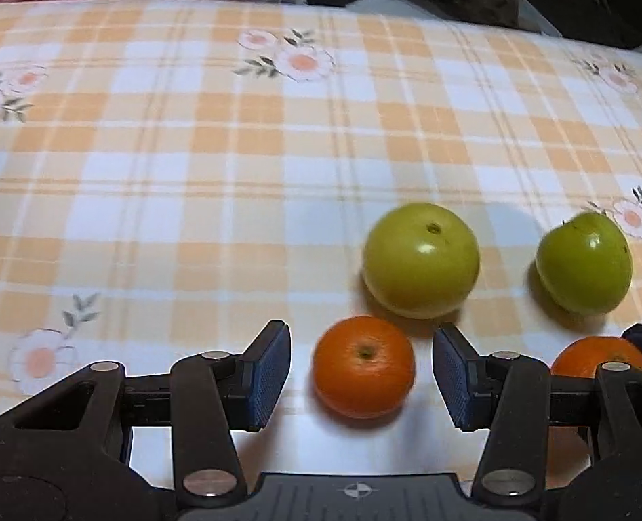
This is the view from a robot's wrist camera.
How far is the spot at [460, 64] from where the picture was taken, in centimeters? ~32.6 cm
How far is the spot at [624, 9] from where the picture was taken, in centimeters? ~86.4 cm
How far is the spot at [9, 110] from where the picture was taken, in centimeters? ~25.2 cm
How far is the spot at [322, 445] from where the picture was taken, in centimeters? ~18.2 cm
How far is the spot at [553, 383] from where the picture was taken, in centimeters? ~10.1 cm
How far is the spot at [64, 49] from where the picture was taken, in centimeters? ~28.8 cm
